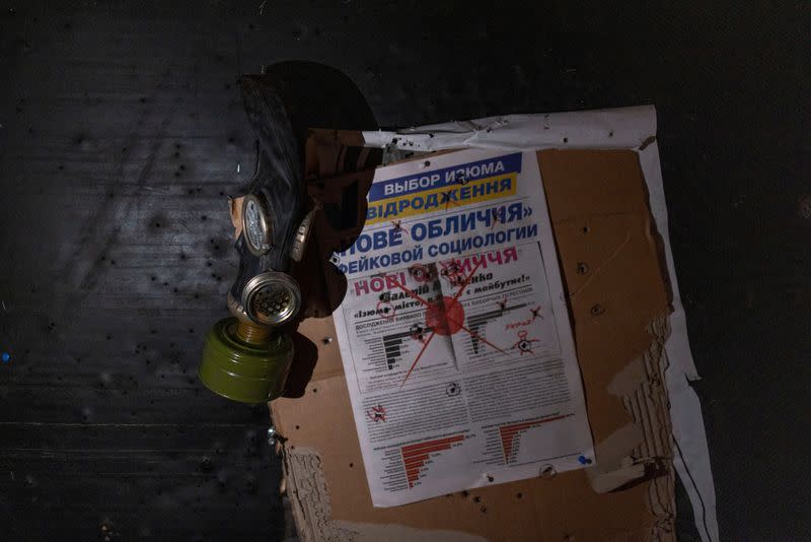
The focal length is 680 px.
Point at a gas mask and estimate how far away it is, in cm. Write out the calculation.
Pixel: (263, 261)
Endpoints: (247, 401), (275, 90)
Span in pixels = √((275 − 247)² + (401 − 90)²) = 312 px
Physical span ≈ 35.4 cm
Depth = focal length × physical span ÷ span in pixels = 680 × 35.4 ÷ 312 = 77.2 cm
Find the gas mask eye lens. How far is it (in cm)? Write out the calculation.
Pixel: (256, 224)
Endpoints: (251, 194), (261, 255)
Span in pixels = √((261 − 251)² + (255 − 194)²) = 62 px
Physical span ≈ 6.9 cm
Depth = focal length × physical span ÷ span in pixels = 680 × 6.9 ÷ 62 = 75.7 cm
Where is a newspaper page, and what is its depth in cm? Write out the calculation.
Pixel: (460, 329)
Endpoints: (451, 155), (466, 487)
Span in pixels = √((466 − 451)² + (487 − 155)²) = 332 px
Physical span ≈ 42.3 cm
Depth = focal length × physical span ÷ span in pixels = 680 × 42.3 ÷ 332 = 86.6 cm
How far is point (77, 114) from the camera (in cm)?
86.5
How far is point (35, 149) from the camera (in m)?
0.871
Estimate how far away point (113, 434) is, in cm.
90.7
